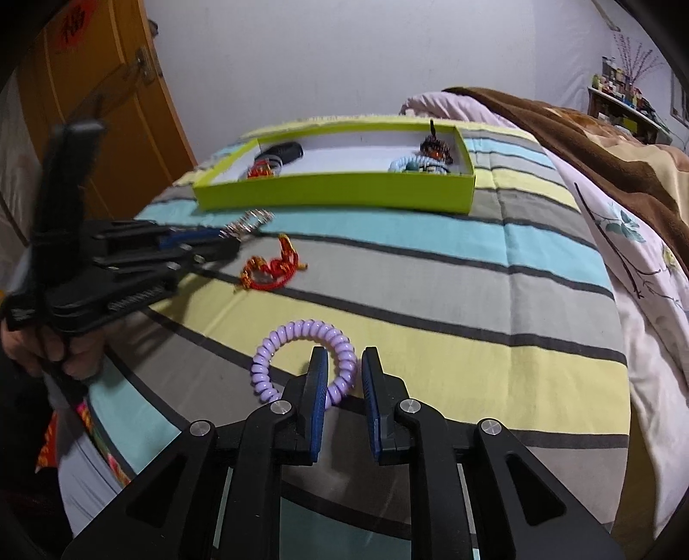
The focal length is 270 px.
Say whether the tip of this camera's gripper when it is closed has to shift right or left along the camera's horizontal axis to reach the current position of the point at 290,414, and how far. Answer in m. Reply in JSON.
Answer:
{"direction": "left", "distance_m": 0.017}

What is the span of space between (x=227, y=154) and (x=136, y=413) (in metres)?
0.449

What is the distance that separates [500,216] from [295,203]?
17.6 centimetres

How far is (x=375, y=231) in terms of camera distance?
0.626ft

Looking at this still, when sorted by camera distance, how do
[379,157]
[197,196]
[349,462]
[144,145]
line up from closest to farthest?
1. [349,462]
2. [197,196]
3. [379,157]
4. [144,145]

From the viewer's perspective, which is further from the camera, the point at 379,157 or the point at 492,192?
the point at 379,157

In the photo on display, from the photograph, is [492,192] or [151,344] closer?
[151,344]

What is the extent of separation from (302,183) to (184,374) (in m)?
0.169

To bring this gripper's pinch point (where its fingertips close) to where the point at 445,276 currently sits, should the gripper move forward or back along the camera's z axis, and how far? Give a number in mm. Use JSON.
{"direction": "forward", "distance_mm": 24}

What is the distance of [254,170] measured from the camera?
0.268 meters

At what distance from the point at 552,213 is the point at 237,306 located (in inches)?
10.38

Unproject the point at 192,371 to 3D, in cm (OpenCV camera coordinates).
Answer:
(-9.0, 4.9, 13.5)

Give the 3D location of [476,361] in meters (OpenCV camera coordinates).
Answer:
(0.067, 0.036, 0.116)

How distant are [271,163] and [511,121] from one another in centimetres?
54.0

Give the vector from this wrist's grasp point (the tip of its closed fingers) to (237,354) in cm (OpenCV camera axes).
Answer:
(-6.1, 0.1, 1.1)

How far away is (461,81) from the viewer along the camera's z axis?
1001mm

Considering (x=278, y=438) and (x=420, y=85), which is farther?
(x=420, y=85)

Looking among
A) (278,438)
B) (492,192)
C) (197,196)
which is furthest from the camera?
(197,196)

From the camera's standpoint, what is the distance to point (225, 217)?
24.4cm

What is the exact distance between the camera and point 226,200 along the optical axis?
0.243 metres

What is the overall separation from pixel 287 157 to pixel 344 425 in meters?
0.300

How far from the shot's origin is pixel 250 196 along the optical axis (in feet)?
0.760

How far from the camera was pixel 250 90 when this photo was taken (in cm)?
96.2

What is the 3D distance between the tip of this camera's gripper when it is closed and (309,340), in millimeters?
24

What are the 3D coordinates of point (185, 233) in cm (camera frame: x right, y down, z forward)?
(-11.6, -4.1, 16.8)

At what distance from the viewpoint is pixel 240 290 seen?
0.174 meters

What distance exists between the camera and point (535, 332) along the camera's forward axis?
4.57 inches
